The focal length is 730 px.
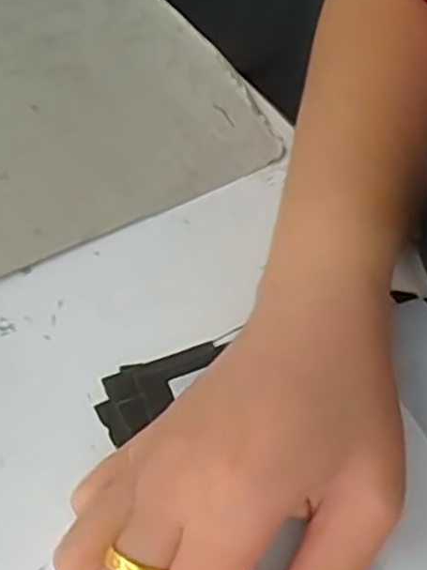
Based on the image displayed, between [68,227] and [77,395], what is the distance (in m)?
0.08

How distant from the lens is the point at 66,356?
27.6 centimetres

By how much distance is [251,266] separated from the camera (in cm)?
29.8

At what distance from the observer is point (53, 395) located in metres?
0.27

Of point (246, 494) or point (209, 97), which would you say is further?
point (209, 97)

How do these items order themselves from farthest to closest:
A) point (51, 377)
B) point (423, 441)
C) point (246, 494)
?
point (51, 377) → point (423, 441) → point (246, 494)

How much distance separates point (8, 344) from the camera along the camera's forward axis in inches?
11.07

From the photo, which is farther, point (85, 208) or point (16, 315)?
point (85, 208)

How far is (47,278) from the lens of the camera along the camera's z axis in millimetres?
299

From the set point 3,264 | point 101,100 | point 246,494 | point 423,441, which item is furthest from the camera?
point 101,100

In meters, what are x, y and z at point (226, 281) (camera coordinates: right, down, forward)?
(0.005, -0.002, 0.294)

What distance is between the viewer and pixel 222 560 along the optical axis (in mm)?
185

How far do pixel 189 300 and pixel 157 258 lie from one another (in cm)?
2.7

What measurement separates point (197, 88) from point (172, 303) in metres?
0.13

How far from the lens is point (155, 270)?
0.30 meters

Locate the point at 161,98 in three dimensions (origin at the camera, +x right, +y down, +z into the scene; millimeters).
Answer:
(-26, -93, 363)

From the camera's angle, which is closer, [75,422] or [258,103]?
[75,422]

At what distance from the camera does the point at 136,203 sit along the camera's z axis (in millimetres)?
325

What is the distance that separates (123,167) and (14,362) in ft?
0.35

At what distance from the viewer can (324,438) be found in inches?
7.65

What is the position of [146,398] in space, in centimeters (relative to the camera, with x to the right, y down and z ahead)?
(-2.3, 4.0, 26.3)

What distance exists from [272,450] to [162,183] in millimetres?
169

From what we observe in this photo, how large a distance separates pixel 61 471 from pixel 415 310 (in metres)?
0.14
